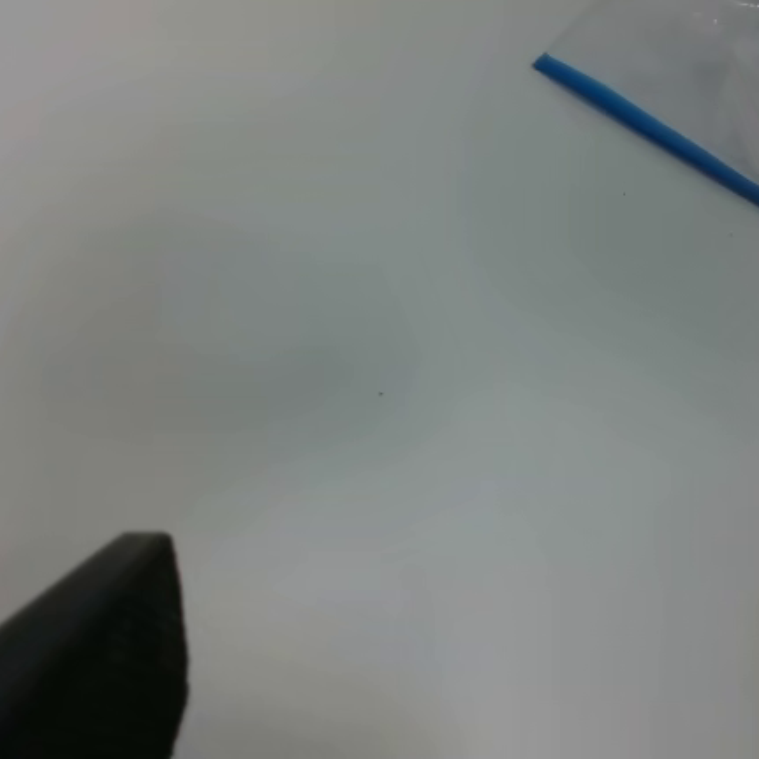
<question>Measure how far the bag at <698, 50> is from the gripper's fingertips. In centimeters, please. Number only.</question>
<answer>35.9</answer>
